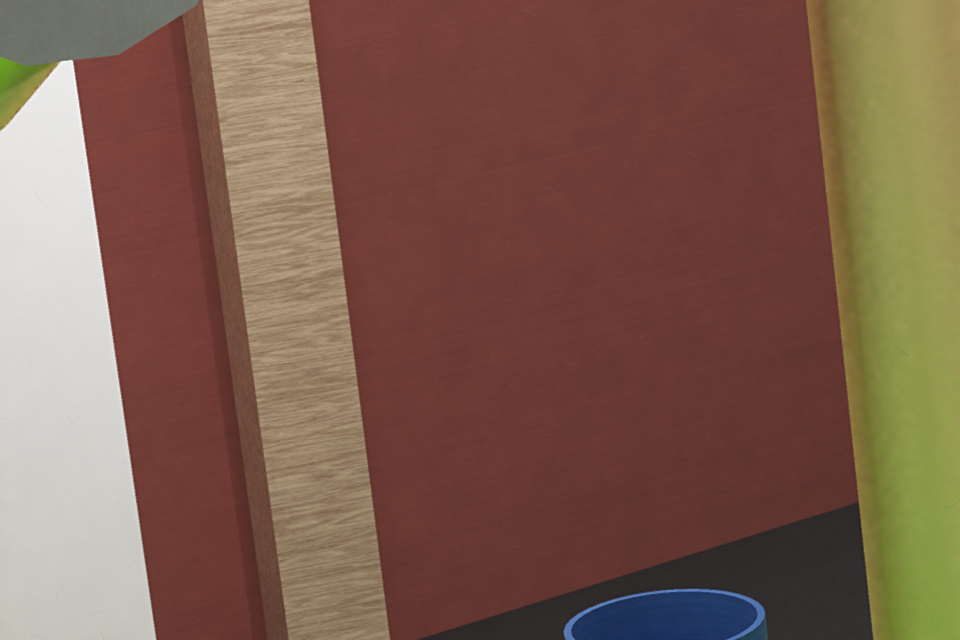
How much distance lies between the point at (665, 596) and the point at (232, 622), point to point? In feet, please.
10.5

How much distance lies between the point at (405, 98) and the point at (229, 432), point to point? In feet, please.
1.7

How much distance lies between the point at (632, 611) and the point at (845, 437), point to point? In feet, please.
12.2

what depth is the point at (405, 98) at
In feet, please.
15.1

Estimate how far from the lens the point at (229, 432) is. In feet, please.
14.9

